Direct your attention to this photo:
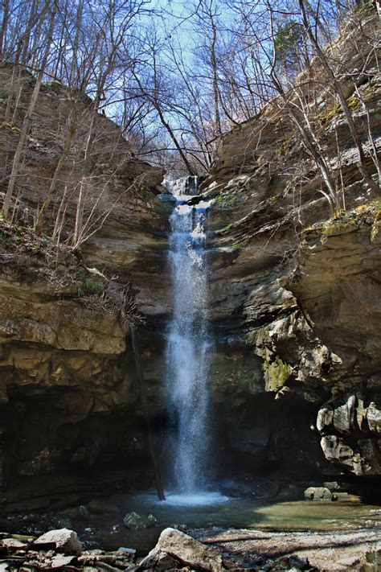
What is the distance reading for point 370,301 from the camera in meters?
10.5

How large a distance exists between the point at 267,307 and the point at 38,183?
8829 millimetres

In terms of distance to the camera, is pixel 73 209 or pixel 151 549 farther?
pixel 73 209

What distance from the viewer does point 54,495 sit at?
11.4 m

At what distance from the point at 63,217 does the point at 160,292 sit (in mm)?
4886

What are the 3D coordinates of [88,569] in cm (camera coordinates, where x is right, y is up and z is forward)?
(-150, -415, 644)

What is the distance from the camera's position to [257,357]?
14.3 m

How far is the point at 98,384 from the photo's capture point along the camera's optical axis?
42.4ft

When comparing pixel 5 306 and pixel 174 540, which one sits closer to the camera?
pixel 174 540

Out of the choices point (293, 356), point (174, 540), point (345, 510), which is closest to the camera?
point (174, 540)

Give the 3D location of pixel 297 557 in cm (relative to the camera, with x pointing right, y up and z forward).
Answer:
(164, -418, 680)

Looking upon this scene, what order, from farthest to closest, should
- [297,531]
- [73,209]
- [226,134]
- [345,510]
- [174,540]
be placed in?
[226,134], [73,209], [345,510], [297,531], [174,540]

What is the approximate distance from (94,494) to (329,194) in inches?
436

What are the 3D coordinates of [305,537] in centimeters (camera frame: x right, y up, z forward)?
(203, -444, 781)

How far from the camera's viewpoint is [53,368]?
11758 mm

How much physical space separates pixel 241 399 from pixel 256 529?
597 cm

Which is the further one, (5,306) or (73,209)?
(73,209)

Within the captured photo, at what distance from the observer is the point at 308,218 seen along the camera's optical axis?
1386 centimetres

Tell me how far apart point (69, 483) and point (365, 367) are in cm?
859

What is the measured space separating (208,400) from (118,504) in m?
4.74

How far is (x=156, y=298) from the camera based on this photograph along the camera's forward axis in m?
16.2

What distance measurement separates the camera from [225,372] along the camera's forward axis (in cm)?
1477

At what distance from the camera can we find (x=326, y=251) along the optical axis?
10344mm
